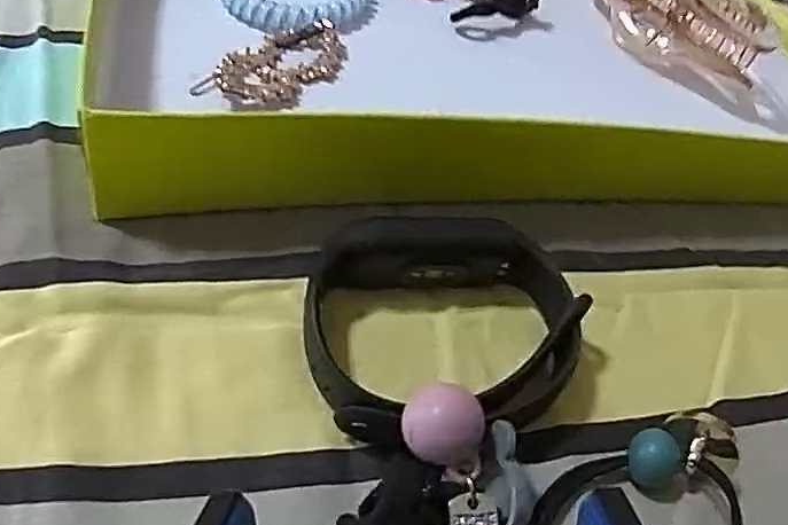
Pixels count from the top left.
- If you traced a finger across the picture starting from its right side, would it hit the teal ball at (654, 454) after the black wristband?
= no
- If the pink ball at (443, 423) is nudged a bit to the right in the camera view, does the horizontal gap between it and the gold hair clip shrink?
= no
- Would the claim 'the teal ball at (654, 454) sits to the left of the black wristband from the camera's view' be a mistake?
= yes
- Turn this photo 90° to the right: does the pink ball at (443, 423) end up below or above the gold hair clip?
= below
